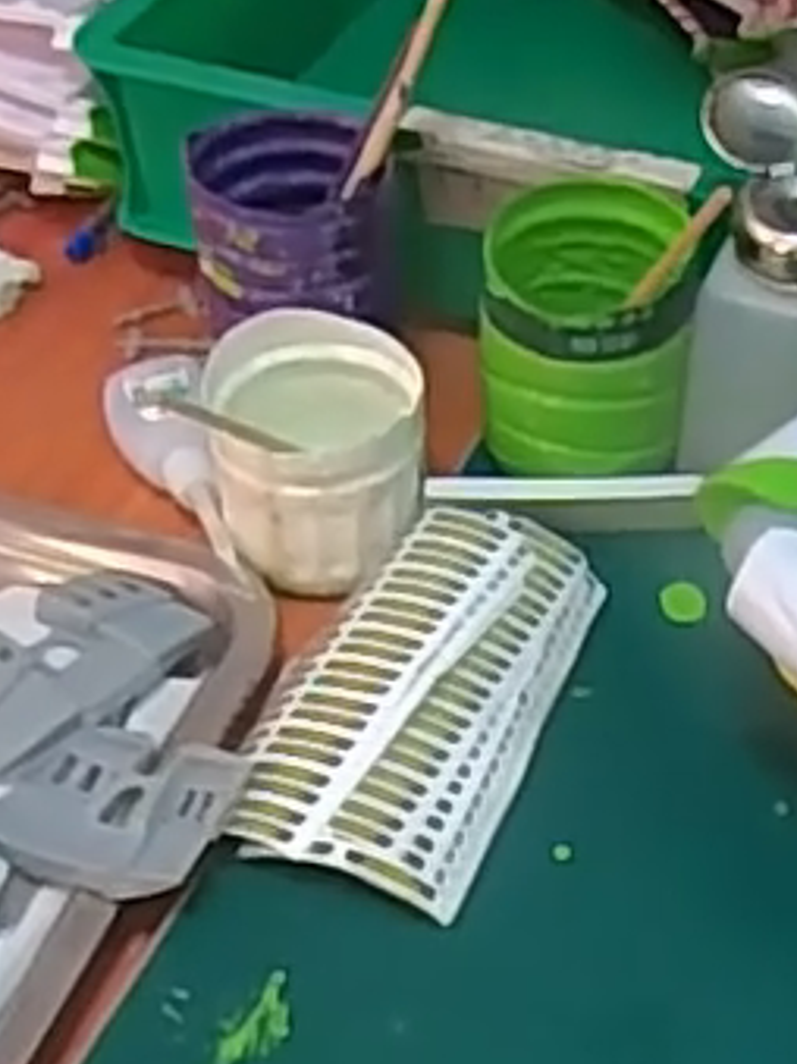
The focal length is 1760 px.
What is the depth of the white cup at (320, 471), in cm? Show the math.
Edge pixels: (304, 308), (304, 596)
Real size ≈ 8.8 cm
Size in the image = 596 - 308 = 288 px
Depth = focal length · real size / size in the image = 1760 · 8.8 / 288 = 53.8 cm
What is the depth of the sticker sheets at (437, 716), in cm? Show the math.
Edge pixels: (502, 511), (327, 870)
Real size ≈ 10.9 cm
Size in the image = √((502 - 327)² + (870 - 511)²) = 399 px
Depth = focal length · real size / size in the image = 1760 · 10.9 / 399 = 48.1 cm
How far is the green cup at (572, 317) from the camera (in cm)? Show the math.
Edge pixels: (587, 177), (587, 477)
Real size ≈ 9.2 cm
Size in the image = 477 - 177 = 300 px
Depth = focal length · real size / size in the image = 1760 · 9.2 / 300 = 54.0 cm
